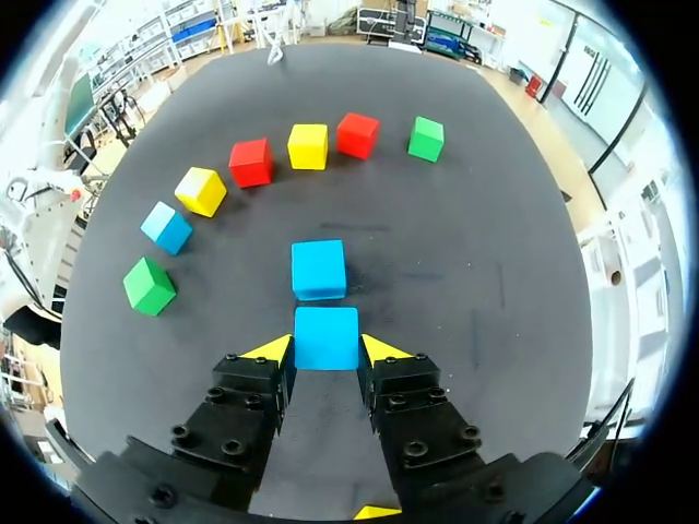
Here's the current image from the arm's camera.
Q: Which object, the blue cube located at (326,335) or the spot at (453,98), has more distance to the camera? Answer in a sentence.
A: The spot at (453,98) is more distant.
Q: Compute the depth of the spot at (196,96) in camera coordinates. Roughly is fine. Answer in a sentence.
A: That's 28 centimeters.
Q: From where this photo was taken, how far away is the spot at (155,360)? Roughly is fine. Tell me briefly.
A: About 13 centimeters from the camera.
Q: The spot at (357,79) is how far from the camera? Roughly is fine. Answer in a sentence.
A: That's 27 centimeters.
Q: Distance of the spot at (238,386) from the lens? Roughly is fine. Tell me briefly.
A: 6 centimeters from the camera.
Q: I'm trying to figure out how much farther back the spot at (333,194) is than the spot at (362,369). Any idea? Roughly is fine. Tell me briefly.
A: Around 10 centimeters, I think.
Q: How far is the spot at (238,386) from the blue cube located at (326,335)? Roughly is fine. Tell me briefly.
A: Approximately 4 centimeters.
